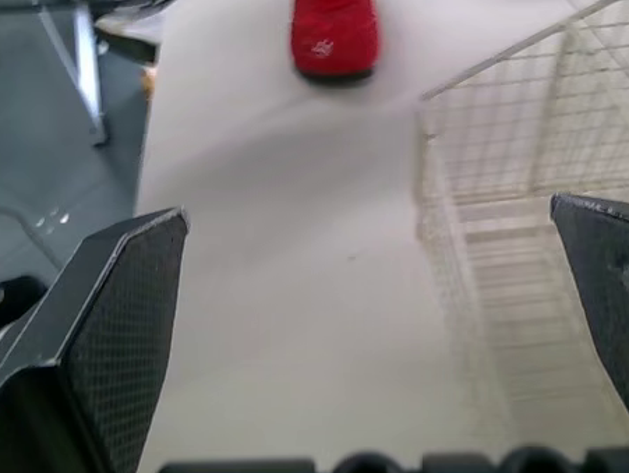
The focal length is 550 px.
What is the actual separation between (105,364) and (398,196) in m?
0.306

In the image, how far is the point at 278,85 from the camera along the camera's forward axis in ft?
1.448

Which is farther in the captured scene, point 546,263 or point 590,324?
point 546,263

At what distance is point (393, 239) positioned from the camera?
1.123 ft

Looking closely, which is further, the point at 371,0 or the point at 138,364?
the point at 371,0

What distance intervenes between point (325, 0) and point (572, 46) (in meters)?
0.256

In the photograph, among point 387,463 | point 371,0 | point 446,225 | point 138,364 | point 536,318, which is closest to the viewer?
point 387,463

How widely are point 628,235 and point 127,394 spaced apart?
0.241ft

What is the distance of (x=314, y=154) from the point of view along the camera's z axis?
392 mm

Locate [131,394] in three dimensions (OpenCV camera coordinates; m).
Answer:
(-0.025, 0.021, 0.076)

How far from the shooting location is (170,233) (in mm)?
97

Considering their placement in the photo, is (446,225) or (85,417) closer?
(85,417)

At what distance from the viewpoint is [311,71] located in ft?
1.386

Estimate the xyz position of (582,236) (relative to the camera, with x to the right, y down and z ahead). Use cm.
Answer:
(4.6, 0.0, 9.2)

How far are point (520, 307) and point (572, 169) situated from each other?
0.304ft

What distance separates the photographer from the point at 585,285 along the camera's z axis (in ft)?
0.298

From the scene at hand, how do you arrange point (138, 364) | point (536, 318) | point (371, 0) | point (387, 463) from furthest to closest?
point (371, 0), point (536, 318), point (138, 364), point (387, 463)

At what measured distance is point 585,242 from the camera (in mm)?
90

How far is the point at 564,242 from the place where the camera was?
0.325 feet

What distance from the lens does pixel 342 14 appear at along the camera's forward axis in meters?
0.426

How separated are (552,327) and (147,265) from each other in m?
0.269

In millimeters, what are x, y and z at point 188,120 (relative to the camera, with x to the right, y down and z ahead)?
(-99, -93, 430)

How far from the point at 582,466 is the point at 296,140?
14.42 inches
